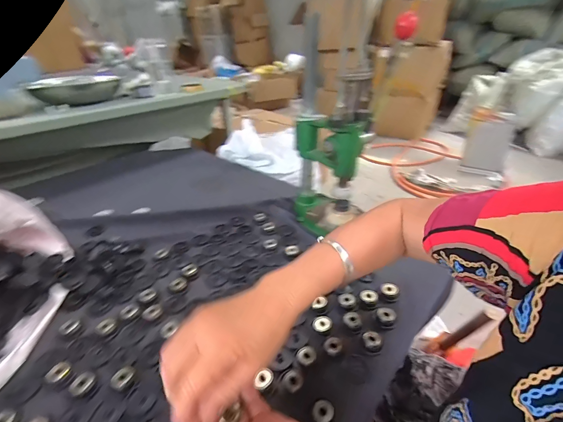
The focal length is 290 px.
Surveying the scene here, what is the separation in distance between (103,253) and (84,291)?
0.07 meters

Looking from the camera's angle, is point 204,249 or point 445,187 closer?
point 204,249

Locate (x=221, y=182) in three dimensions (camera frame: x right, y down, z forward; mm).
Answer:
(-194, -91, 941)

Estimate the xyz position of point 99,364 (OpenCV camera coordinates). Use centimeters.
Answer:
(-23.2, 19.5, 37.0)

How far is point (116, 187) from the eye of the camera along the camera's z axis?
934 mm

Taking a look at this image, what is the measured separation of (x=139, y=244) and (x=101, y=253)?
6.1cm

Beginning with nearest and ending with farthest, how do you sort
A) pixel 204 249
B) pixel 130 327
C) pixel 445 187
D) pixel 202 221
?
pixel 130 327, pixel 204 249, pixel 202 221, pixel 445 187

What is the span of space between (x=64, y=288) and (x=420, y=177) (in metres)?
1.95

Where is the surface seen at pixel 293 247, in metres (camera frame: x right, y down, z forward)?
(0.023, 0.068, 0.546)

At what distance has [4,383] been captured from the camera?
335 mm

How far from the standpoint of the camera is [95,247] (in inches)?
21.01

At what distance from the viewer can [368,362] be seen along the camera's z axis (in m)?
0.36

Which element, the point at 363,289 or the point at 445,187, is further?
the point at 445,187

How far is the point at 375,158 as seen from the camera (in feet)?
7.25

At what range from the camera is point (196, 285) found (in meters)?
0.47

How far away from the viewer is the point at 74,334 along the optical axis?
40.9 cm

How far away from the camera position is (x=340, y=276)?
12.34 inches

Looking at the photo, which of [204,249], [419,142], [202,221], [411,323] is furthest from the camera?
[419,142]

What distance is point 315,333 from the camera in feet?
1.32

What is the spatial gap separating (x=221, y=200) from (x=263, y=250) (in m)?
0.44

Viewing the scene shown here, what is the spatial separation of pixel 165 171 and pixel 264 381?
2.603 feet

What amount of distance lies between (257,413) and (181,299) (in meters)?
0.23

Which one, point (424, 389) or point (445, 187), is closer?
point (424, 389)
